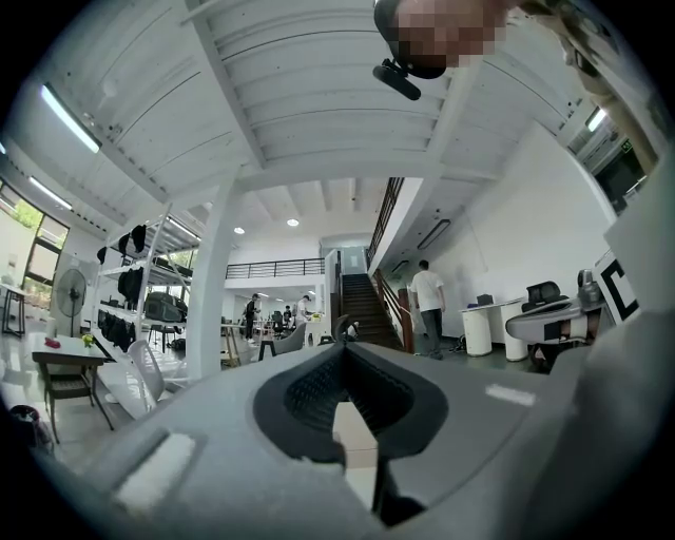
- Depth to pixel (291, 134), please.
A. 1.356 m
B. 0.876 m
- A
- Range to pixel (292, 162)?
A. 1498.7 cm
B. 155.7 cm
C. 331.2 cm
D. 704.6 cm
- B
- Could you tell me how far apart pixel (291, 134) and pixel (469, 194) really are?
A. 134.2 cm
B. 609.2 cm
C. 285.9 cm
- C
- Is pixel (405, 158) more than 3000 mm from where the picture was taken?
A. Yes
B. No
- B
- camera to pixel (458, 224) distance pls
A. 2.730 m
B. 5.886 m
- A
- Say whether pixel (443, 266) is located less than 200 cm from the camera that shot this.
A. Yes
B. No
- B
